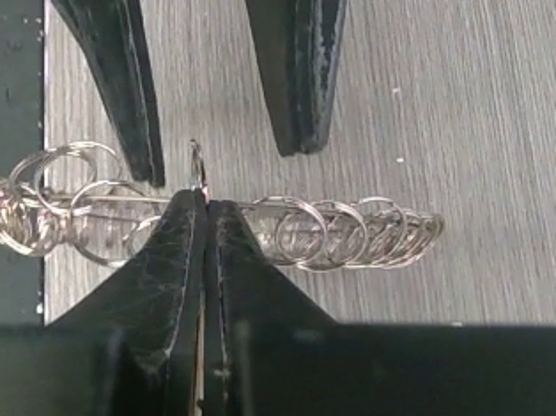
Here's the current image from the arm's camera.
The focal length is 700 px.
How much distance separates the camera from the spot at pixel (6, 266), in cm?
Approximately 32.2 cm
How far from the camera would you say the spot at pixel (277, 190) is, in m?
Approximately 0.333 m
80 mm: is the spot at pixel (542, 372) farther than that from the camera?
Nope
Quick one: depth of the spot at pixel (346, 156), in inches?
Approximately 13.2 in
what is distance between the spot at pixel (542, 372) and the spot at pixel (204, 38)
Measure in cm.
Approximately 32.2 cm
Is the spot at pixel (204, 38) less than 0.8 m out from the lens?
Yep
